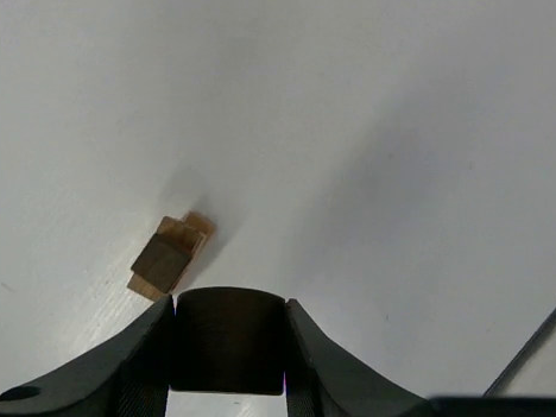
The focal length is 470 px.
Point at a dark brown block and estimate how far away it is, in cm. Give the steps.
Pixel: (226, 341)
Opposite edges: (226, 394), (232, 288)
Span in the image = √((232 − 226)² + (394 − 288)²) = 106 px
Physical span ≈ 2.9 cm
Depth = focal length × physical span / span in the image = 470 × 2.9 / 106 = 12.9 cm
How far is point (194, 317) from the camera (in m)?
0.134
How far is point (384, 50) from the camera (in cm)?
38.8
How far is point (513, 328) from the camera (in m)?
0.402
